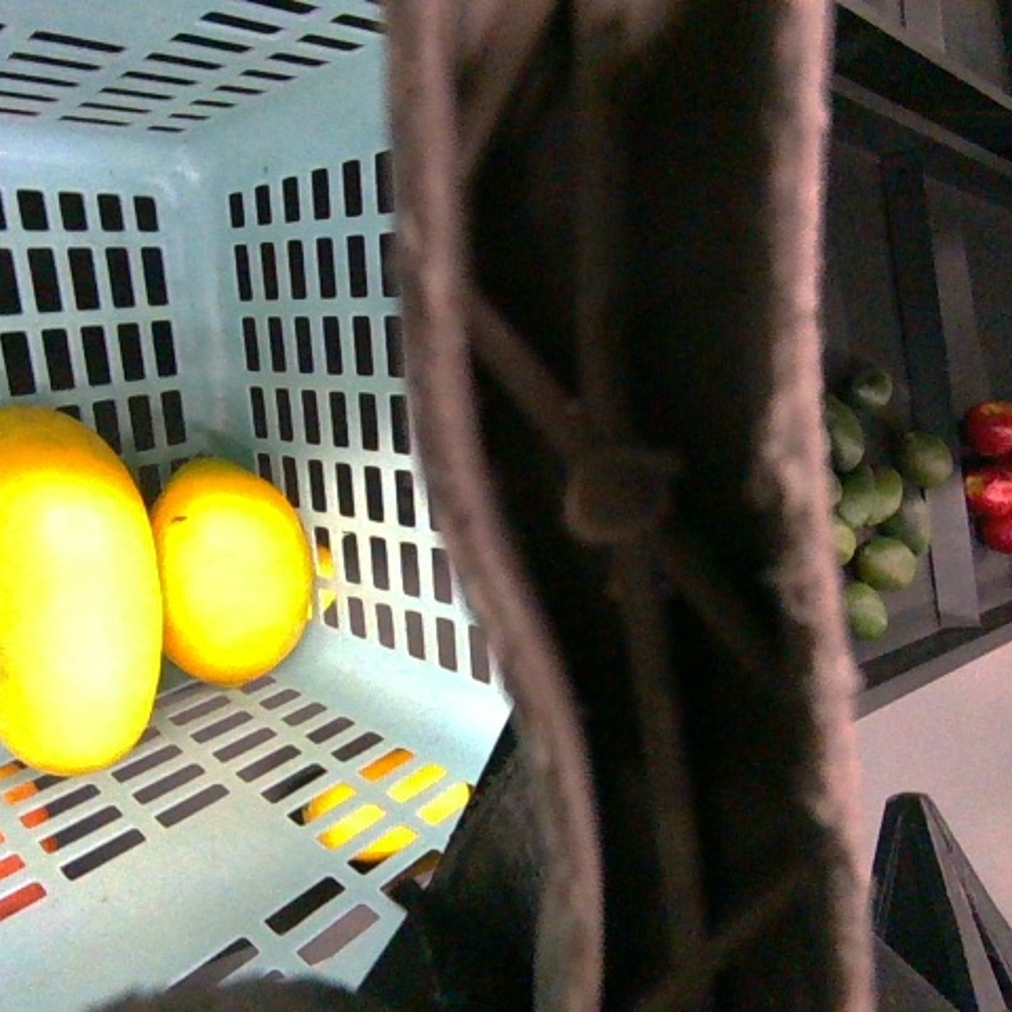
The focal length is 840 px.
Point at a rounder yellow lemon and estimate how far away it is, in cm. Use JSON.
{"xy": [235, 572], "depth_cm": 30.2}
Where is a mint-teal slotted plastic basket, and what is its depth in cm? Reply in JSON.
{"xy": [277, 846], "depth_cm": 25.7}
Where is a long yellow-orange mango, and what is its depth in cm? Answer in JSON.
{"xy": [51, 589], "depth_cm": 25.2}
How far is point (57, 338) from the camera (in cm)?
30.1
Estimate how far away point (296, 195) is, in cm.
29.4
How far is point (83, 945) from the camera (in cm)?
22.6
